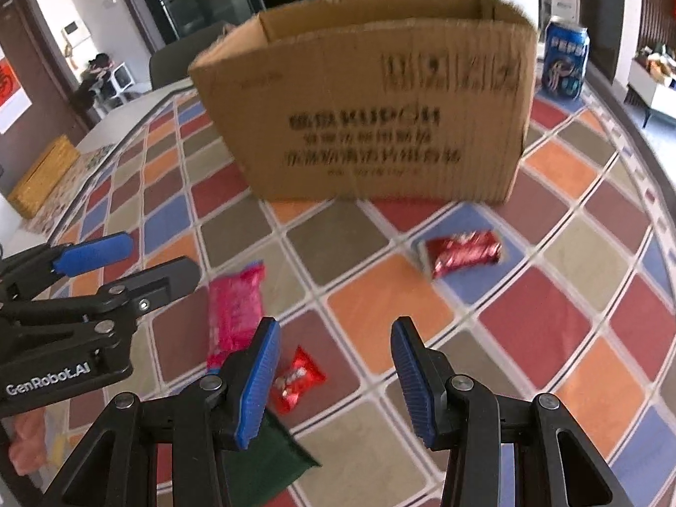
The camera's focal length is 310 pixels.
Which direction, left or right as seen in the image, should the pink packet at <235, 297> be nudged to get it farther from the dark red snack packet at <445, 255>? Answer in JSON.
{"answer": "left"}

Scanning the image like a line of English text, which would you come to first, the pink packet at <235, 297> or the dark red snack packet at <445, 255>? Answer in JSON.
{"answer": "the pink packet"}

